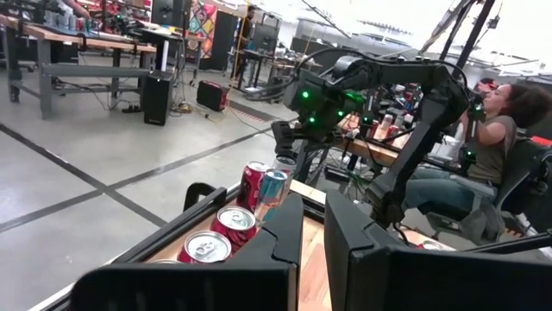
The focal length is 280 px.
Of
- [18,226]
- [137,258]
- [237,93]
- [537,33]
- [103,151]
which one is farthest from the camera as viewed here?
[237,93]

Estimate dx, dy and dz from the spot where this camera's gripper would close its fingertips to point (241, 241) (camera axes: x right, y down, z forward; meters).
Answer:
(-0.058, 0.093, 0.267)

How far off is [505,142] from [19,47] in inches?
171.11

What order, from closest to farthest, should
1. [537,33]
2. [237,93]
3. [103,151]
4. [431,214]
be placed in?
[431,214]
[103,151]
[537,33]
[237,93]

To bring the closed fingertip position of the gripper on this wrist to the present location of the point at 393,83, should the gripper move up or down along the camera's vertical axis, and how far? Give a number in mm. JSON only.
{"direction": "up", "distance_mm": 166}

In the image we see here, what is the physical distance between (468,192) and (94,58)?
4.229 meters

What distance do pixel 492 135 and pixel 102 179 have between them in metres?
2.655

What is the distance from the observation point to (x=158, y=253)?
0.517m

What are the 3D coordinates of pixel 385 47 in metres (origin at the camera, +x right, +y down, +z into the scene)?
(1.743, -1.782, 4.474)

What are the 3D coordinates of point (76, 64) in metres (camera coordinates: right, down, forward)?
(-2.249, -1.042, 3.084)

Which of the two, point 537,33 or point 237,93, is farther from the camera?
point 237,93

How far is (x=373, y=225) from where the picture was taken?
2.93 inches

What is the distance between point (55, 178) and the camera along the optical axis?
2.009m

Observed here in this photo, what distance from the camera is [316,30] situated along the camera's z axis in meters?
4.720

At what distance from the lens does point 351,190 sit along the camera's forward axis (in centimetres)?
274.9

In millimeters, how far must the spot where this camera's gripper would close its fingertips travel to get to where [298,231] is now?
37

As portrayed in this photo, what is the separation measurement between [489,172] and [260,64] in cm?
424.5

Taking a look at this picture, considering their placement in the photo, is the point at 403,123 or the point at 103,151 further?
the point at 103,151

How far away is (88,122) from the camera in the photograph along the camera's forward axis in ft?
9.867

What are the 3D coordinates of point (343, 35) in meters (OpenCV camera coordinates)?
(1.087, -2.008, 4.587)

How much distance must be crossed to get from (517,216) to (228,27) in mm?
5053

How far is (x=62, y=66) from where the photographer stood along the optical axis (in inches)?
108.39

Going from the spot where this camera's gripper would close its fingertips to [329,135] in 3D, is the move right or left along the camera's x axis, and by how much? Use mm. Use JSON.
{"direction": "right", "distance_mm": 109}

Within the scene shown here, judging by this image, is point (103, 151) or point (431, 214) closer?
point (431, 214)

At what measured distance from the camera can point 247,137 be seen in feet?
12.675

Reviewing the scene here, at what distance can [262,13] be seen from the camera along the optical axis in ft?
15.970

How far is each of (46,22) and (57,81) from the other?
58.7 cm
